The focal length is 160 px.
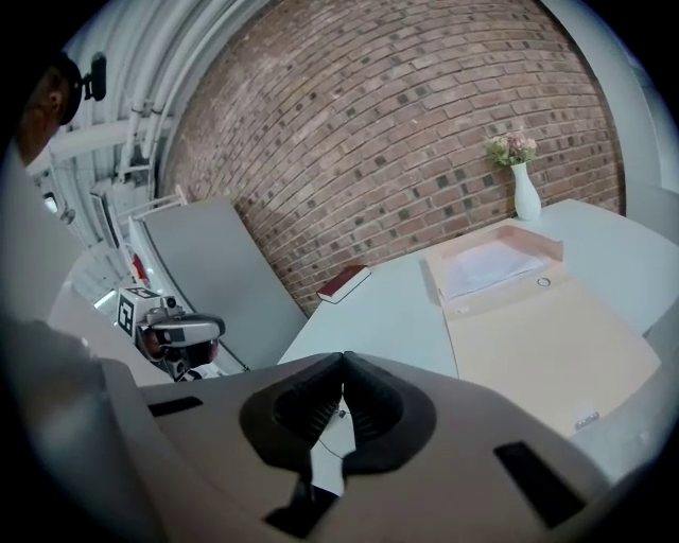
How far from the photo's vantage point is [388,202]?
645 millimetres

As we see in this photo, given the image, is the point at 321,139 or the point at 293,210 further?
the point at 293,210

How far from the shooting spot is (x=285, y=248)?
95.8 centimetres

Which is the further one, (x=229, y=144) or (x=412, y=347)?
(x=229, y=144)

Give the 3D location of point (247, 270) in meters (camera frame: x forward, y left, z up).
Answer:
(0.849, 0.554, 0.026)

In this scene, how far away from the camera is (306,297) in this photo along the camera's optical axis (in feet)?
3.639

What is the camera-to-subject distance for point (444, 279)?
13.29 inches

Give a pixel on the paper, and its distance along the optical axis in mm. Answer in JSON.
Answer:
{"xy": [488, 266], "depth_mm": 354}

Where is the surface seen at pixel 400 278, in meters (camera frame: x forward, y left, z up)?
(0.572, -0.207, -0.011)

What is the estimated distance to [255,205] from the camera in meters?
0.877

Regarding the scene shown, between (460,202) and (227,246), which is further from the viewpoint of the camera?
(227,246)

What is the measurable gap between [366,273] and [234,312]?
0.687 meters

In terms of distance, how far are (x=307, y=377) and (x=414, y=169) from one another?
73.7 centimetres

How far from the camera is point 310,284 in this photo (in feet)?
3.393

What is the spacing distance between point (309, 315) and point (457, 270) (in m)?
1.039

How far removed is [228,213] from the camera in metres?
0.830

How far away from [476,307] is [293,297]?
43.34 inches

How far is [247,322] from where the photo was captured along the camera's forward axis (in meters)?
0.759
